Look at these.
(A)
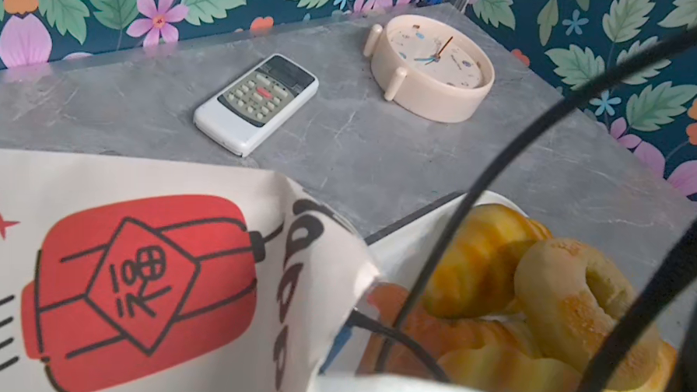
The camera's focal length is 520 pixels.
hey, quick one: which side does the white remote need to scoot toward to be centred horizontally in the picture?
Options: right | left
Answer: right
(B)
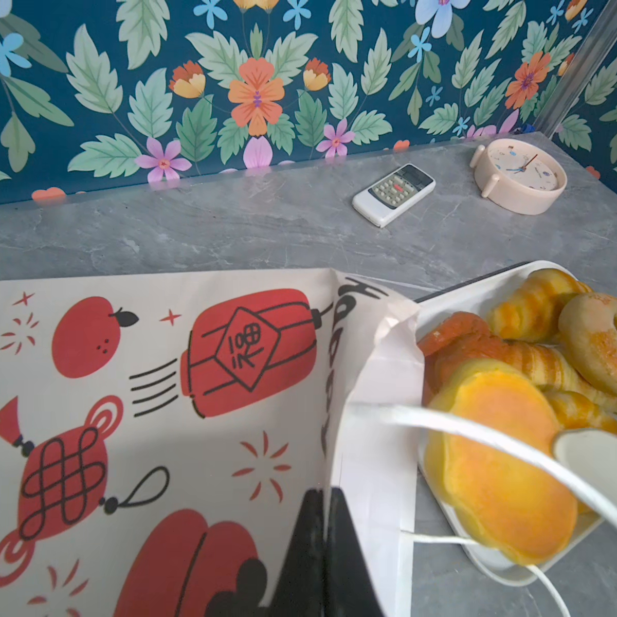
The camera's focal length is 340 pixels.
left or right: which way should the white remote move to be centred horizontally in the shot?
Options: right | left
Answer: left
